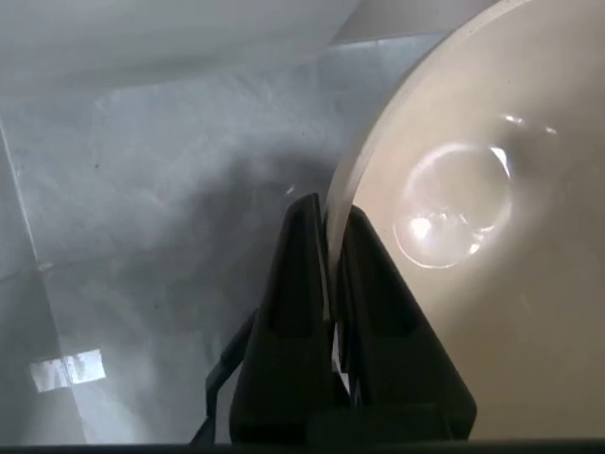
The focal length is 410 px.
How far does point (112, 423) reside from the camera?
694 millimetres

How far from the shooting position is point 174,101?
59.8 cm

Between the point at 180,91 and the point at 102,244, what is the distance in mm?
258

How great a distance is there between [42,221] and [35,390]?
239 mm

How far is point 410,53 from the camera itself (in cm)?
63.6

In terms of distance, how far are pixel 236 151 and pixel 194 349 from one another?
334 millimetres

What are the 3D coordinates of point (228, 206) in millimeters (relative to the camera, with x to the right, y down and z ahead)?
(-114, -32, 642)

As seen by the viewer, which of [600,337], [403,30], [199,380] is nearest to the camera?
[600,337]

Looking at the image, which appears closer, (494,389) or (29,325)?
(494,389)

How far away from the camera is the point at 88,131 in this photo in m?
0.59

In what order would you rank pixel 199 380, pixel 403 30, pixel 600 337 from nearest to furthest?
pixel 600 337 < pixel 403 30 < pixel 199 380

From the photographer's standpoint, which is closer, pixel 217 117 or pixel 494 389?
pixel 494 389

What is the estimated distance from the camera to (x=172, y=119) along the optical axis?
0.60 meters

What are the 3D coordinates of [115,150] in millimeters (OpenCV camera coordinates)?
(-273, -111, 600)

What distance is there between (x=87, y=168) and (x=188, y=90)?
0.19 m

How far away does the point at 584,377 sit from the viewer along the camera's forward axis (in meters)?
0.15

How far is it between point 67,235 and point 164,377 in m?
0.28

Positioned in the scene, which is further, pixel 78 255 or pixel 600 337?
pixel 78 255

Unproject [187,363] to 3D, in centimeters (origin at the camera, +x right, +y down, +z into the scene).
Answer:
(-19.4, 23.1, 69.0)

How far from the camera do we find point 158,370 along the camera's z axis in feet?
2.25

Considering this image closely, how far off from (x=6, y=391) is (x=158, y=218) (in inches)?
11.46

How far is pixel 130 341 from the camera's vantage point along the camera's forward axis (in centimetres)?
66.2

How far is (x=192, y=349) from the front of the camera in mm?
684
